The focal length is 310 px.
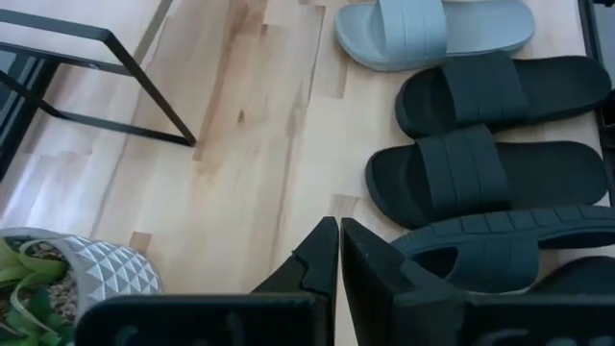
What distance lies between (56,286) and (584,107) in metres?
0.560

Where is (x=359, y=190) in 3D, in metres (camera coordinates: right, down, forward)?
(0.058, 0.017, 0.366)

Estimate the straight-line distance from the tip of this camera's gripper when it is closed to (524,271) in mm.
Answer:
226

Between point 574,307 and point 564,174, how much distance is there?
39.4 cm

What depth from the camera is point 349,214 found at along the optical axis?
1.173 feet

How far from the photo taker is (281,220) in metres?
0.358

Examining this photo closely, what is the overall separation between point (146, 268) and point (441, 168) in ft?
1.042

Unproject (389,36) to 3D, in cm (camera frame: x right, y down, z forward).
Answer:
(9.7, -17.1, 37.7)

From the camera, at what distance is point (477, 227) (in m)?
0.254

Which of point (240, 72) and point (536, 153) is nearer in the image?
point (536, 153)

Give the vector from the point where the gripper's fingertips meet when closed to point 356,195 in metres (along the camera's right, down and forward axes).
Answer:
(0.044, 0.003, 0.255)

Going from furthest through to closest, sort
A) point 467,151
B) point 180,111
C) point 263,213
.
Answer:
point 180,111
point 263,213
point 467,151

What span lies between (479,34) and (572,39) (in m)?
0.150

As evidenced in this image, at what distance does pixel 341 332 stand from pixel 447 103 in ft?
0.891

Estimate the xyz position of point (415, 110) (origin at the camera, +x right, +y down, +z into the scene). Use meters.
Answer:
(0.123, -0.078, 0.363)

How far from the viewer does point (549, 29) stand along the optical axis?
17.10 inches

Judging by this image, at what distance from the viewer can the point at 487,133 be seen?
31.4cm

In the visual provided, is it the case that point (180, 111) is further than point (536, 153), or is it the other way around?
point (180, 111)

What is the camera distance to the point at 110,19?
0.913ft

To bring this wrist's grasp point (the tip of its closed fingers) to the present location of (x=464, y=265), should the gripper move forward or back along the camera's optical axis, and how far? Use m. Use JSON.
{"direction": "forward", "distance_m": 0.146}

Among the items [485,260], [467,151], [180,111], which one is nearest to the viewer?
[485,260]

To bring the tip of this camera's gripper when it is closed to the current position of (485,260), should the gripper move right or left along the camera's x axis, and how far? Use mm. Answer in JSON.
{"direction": "right", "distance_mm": 133}

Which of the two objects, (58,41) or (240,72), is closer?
(58,41)

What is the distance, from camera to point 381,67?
0.405m

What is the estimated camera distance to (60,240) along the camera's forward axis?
23.2 cm

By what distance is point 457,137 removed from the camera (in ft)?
1.049

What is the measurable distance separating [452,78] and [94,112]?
45.2cm
